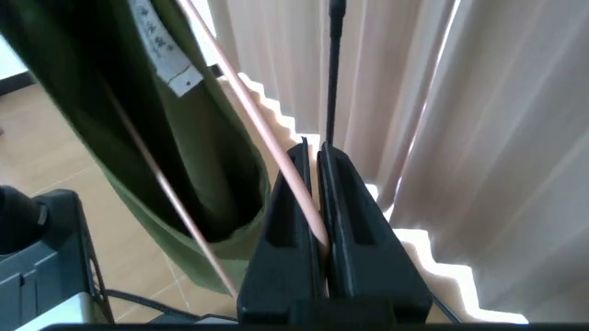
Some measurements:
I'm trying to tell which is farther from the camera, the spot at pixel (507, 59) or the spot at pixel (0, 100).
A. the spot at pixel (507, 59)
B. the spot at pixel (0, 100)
B.
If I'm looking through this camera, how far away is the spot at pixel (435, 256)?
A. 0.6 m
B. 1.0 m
B.
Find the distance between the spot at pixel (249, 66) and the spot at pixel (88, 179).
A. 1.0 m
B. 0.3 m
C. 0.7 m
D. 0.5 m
A.
